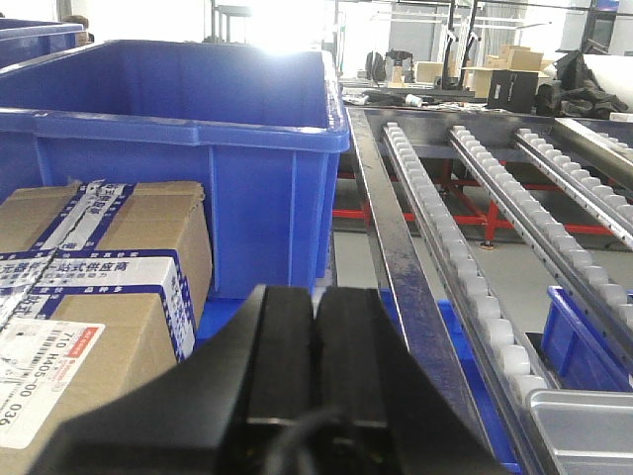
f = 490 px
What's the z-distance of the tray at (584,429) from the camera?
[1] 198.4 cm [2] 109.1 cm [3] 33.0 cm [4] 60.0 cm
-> [3] 33.0 cm
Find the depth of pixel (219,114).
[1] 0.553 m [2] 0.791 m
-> [2] 0.791 m
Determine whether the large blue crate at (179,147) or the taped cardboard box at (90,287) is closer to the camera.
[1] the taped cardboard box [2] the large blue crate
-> [1] the taped cardboard box
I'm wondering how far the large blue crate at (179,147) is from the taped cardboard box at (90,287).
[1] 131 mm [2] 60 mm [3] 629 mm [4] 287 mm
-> [1] 131 mm
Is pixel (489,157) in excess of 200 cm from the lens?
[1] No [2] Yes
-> [1] No
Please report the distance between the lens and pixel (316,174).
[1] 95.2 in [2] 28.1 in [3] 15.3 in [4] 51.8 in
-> [3] 15.3 in
